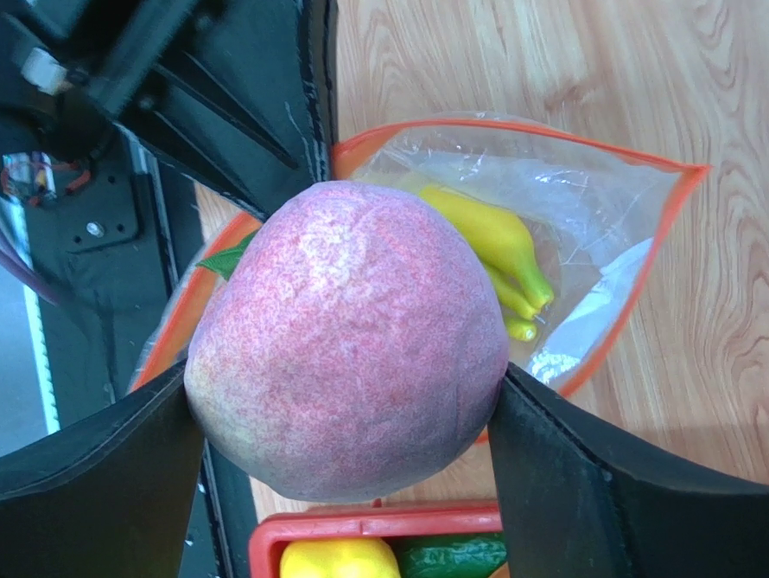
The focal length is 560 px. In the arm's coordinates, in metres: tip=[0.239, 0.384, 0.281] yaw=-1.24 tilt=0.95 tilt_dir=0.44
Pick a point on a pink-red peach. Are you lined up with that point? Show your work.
Pink-red peach: at (349, 344)
Where the gripper would land, going straight down: (340, 373)
Error right in the picture ≈ 0.009 m
Error up in the picture ≈ 0.008 m
Picture right, in the arm's axes = (cos(yaw), sin(yaw)) = (cos(-1.24), sin(-1.24)) = (0.325, -0.946)
Picture up, in the arm's axes = (-sin(yaw), cos(yaw)) = (0.946, 0.325)
Move = error right * picture right + error up * picture up = 0.009 * (0.325, -0.946) + 0.008 * (0.946, 0.325) = (0.010, -0.006) m
New position = tip + move = (0.239, 0.384) + (0.010, -0.006) = (0.249, 0.378) m
Distance to move = sqrt(0.010^2 + (-0.006)^2) = 0.012 m
Lined up (within 0.02 m)? 0.012 < 0.02, so yes
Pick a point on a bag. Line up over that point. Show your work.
Bag: at (575, 170)
Where the gripper would land, going straight down: (340, 373)
Error right in the picture ≈ 0.121 m
Error up in the picture ≈ 0.125 m
Picture right, in the arm's axes = (cos(yaw), sin(yaw)) = (cos(-1.24), sin(-1.24)) = (0.325, -0.946)
Picture up, in the arm's axes = (-sin(yaw), cos(yaw)) = (0.946, 0.325)
Move = error right * picture right + error up * picture up = 0.121 * (0.325, -0.946) + 0.125 * (0.946, 0.325) = (0.158, -0.074) m
New position = tip + move = (0.239, 0.384) + (0.158, -0.074) = (0.397, 0.310) m
Distance to move = sqrt(0.158^2 + (-0.074)^2) = 0.174 m
Lined up already (within 0.02 m)? 0.174 >= 0.02, so no
